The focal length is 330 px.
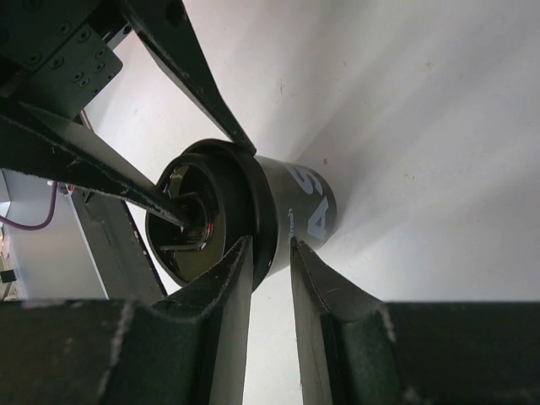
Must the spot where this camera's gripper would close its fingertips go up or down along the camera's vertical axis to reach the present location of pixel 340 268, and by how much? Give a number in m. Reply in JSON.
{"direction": "down", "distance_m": 0.029}

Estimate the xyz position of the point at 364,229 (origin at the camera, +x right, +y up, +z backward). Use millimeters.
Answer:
(62, -17, -224)

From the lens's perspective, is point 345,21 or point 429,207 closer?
point 429,207

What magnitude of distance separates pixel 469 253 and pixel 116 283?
42.1 cm

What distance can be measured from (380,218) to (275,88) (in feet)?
0.432

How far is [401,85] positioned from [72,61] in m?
0.177

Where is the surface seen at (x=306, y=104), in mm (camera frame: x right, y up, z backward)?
(24, 75, -246)

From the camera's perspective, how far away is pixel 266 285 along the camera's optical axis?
28.3 centimetres

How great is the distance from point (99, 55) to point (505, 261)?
0.227 meters

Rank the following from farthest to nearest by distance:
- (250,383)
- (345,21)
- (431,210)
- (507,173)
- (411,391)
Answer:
1. (250,383)
2. (345,21)
3. (431,210)
4. (507,173)
5. (411,391)

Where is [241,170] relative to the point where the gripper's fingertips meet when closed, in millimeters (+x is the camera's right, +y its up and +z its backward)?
(-14, 34, -11)

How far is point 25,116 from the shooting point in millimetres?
109

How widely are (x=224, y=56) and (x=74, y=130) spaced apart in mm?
189

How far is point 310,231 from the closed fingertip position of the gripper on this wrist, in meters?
0.056

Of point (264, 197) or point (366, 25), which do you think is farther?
point (366, 25)

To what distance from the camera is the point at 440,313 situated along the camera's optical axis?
1.33 inches

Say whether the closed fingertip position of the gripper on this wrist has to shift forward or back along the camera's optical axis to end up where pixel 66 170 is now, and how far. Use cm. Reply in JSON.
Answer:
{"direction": "back", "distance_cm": 2.4}

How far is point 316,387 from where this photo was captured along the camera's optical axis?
2.86 inches

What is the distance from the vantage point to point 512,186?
0.561 ft

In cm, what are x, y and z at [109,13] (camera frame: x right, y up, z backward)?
(-7.4, 8.5, -14.6)

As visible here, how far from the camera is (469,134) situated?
0.182m

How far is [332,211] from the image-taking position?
0.226 m

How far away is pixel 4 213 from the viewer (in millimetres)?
766

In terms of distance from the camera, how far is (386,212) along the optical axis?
21.4 centimetres

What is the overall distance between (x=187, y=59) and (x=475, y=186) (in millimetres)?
162

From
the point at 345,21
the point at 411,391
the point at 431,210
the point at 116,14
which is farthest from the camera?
the point at 345,21

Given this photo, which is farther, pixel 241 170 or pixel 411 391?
pixel 241 170
